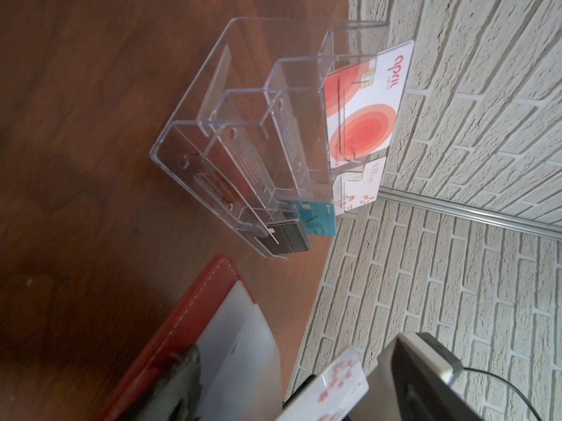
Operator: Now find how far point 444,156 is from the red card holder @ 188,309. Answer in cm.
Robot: 71.9 centimeters.
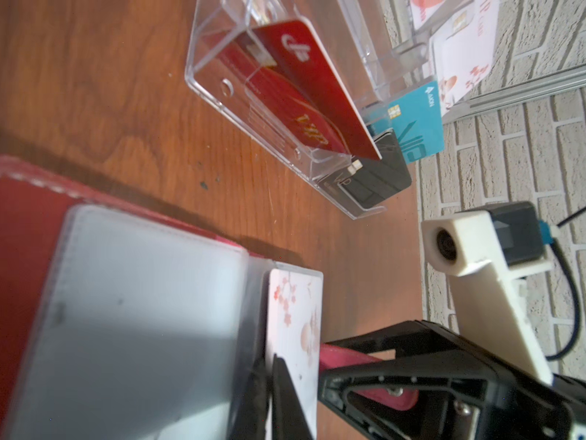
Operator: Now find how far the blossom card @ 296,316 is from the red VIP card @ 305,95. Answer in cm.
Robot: 9.1 centimeters.
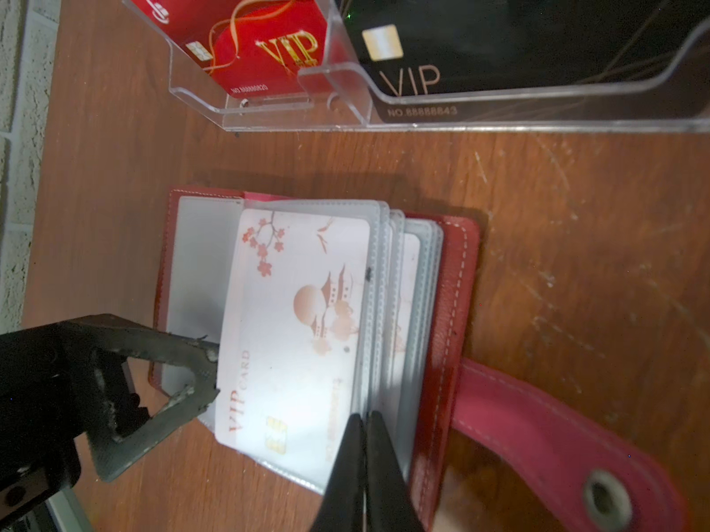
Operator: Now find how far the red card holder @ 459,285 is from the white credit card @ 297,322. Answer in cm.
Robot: 5.5 centimeters.
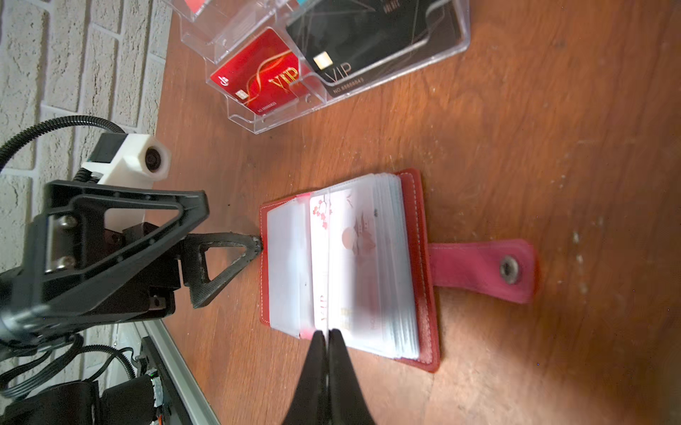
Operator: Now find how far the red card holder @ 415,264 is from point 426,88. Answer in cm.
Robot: 9.7 centimeters.
